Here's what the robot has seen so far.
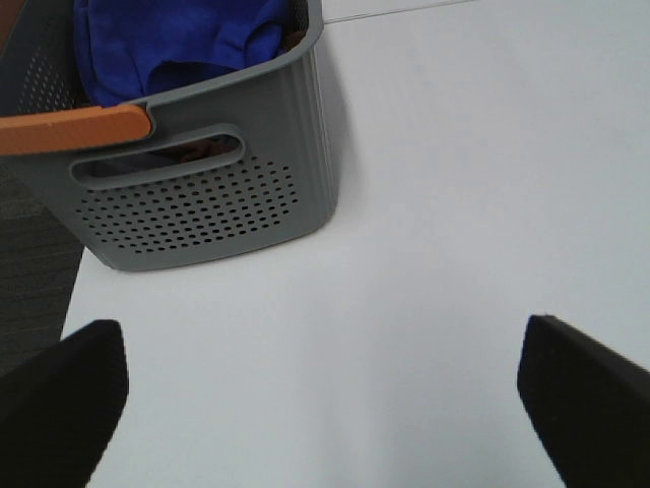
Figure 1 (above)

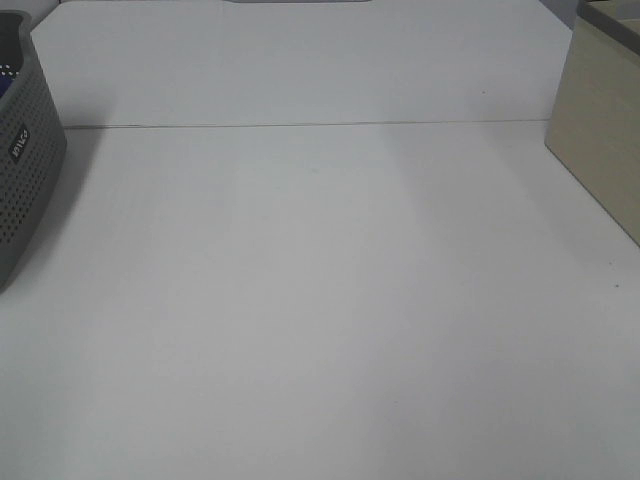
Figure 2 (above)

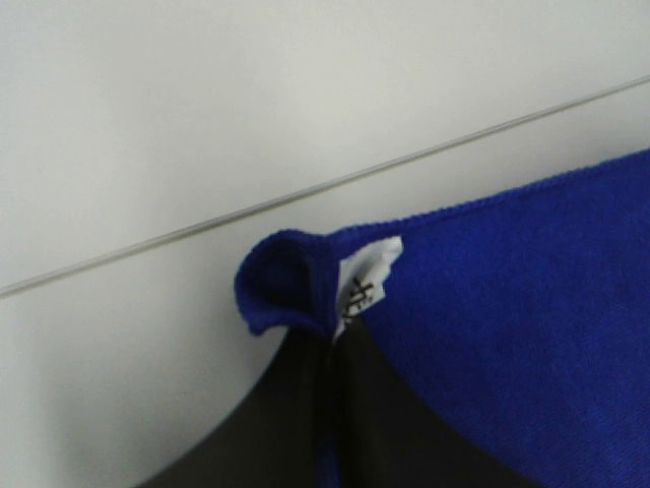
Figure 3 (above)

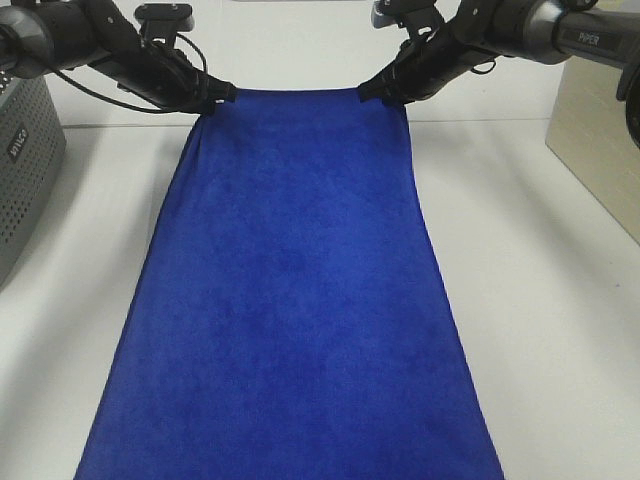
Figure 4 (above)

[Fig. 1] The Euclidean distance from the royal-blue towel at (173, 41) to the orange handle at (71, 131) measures 28.9 centimeters.
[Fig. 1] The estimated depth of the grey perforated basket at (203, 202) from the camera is 39.6 centimeters.
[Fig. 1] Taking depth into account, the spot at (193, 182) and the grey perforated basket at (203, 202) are 2.6 centimeters apart.
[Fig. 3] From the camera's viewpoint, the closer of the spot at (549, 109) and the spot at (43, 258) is the spot at (43, 258).
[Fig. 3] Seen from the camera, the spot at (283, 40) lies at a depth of 25.6 centimeters.
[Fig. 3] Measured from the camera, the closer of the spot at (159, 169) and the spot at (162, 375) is the spot at (162, 375).
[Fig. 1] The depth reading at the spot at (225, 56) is 56.4 centimeters.
